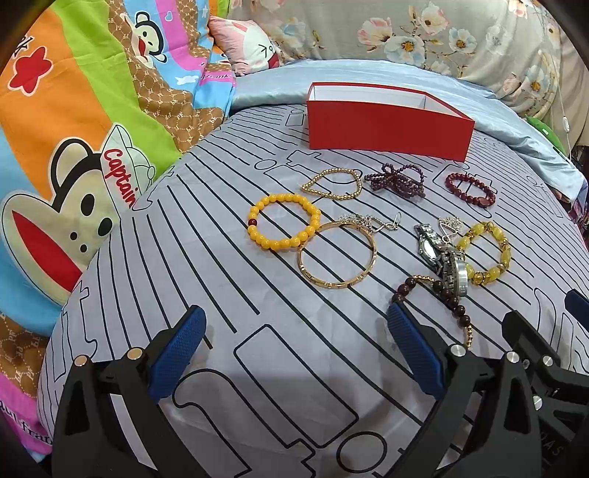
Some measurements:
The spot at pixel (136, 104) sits 267 millimetres from the camera.
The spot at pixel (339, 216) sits 187 millimetres from the camera.
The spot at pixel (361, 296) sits 137 millimetres from the camera.
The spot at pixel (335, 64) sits 830 millimetres from the camera.
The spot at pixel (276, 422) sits 88 millimetres from the camera.
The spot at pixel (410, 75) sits 727 millimetres from the camera.
